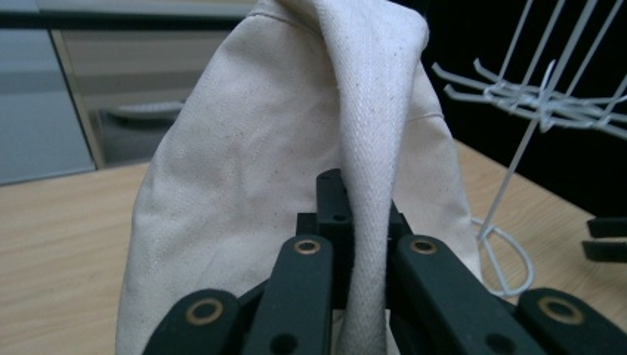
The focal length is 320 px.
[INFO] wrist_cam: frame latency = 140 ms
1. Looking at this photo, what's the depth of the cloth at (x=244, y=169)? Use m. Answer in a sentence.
The camera is separated from the cloth at (x=244, y=169) by 0.151 meters.
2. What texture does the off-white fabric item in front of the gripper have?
A coarse woven texture
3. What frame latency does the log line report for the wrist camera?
The log line reports a frame latency of 140 ms.
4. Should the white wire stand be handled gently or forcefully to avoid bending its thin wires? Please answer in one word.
Gently
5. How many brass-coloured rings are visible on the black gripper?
There are four brass-coloured rings visible on the gripper.
